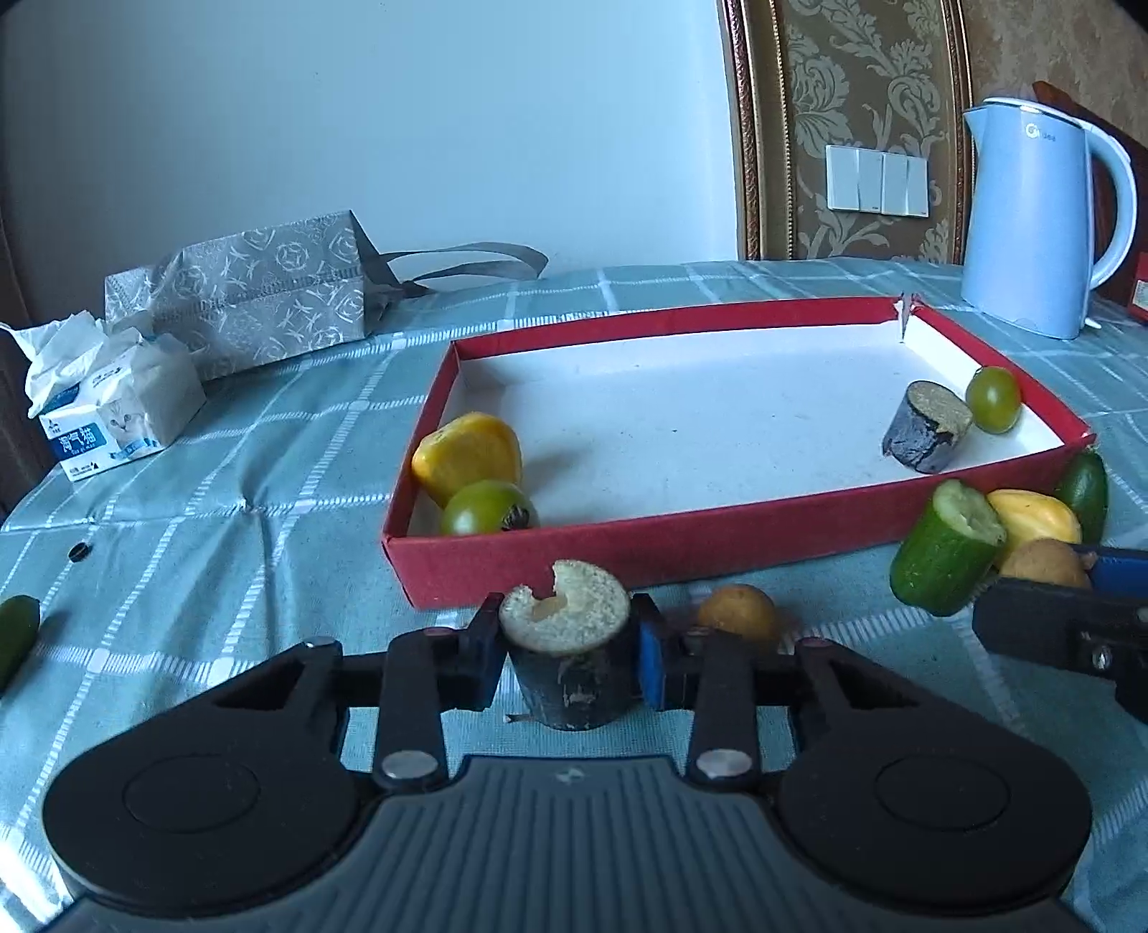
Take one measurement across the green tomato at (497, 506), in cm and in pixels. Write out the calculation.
Actual span ≈ 3.0 cm
Opposite edges: (443, 510), (532, 504)
Span in the image = sqrt((532 - 443)^2 + (510 - 504)^2) = 89 px
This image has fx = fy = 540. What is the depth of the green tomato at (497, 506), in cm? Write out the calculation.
Depth = focal length * actual span / span in the image = 540 * 3.0 / 89 = 18.2 cm
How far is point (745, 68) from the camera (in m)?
0.471
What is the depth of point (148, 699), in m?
0.149
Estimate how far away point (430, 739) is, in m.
0.066
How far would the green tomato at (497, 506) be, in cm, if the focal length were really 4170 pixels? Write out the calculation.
Depth = focal length * actual span / span in the image = 4170 * 3.0 / 89 = 140.6 cm
